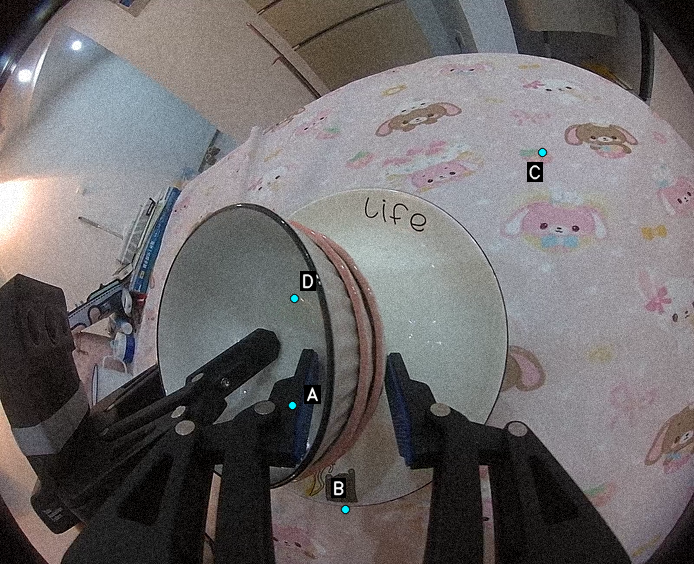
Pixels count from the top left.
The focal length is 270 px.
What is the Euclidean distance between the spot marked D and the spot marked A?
Around 6 cm.
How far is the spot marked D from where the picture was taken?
Around 13 cm.
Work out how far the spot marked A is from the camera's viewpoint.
Around 8 cm.
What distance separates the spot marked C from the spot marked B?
Around 33 cm.
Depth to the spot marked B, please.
Around 15 cm.
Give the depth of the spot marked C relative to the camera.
Around 16 cm.
